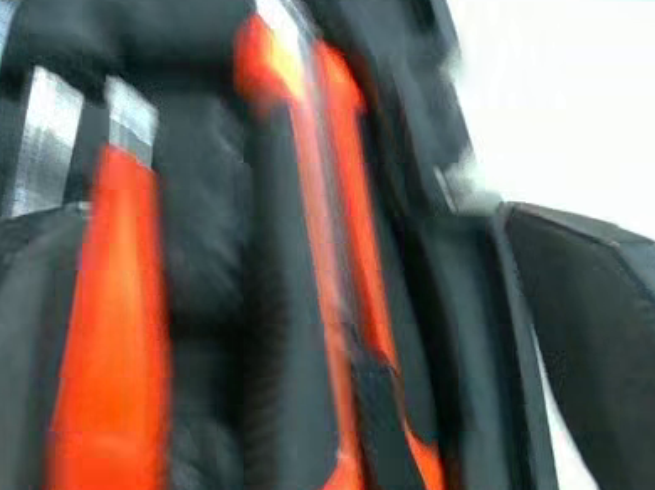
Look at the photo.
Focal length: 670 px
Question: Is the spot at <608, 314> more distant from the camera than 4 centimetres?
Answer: yes

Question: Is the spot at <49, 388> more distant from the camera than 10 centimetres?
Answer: no

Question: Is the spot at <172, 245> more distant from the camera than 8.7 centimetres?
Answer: yes

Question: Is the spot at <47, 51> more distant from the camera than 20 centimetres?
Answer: no

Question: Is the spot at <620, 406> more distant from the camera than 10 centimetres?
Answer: no

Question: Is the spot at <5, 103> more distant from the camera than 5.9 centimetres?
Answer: yes

